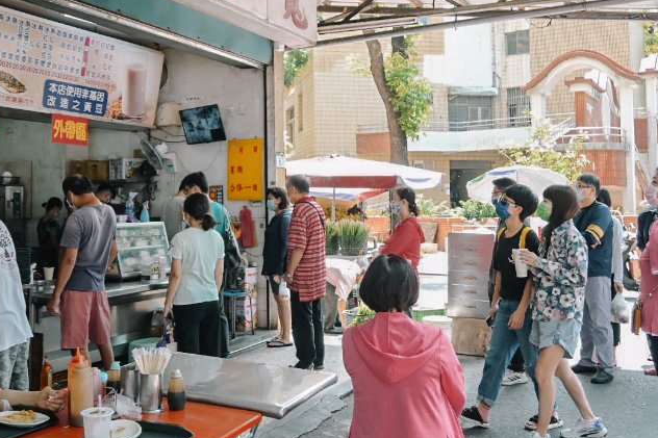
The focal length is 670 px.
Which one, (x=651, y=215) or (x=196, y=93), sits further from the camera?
(x=196, y=93)

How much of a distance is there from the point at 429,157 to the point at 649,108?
8149 mm

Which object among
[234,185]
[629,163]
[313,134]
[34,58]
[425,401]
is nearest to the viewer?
[425,401]

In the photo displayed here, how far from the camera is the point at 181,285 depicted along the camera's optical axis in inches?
215

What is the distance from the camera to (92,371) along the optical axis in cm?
278

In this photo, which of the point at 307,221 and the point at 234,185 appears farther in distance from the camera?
the point at 234,185

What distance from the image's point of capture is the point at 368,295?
113 inches

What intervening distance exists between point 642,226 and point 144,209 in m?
5.44

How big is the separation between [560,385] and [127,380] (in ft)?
15.4

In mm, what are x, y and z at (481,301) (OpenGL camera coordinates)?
(1622, -874, -7308)

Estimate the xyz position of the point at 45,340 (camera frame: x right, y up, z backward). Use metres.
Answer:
(-2.59, -1.11, -5.99)

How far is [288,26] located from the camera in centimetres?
572

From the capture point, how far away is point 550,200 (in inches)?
191

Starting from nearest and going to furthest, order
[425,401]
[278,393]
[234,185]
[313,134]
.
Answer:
[425,401] → [278,393] → [234,185] → [313,134]

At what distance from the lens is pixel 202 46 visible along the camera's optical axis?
22.6 ft

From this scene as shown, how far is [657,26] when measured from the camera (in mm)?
29969

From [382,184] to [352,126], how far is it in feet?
42.8

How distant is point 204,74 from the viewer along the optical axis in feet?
26.3

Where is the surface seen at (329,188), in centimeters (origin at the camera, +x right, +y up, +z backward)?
(0, 69, -1512)

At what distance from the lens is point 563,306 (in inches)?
179

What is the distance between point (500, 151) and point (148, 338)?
18.2 metres

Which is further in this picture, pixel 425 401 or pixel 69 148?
pixel 69 148

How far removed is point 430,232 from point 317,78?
935cm
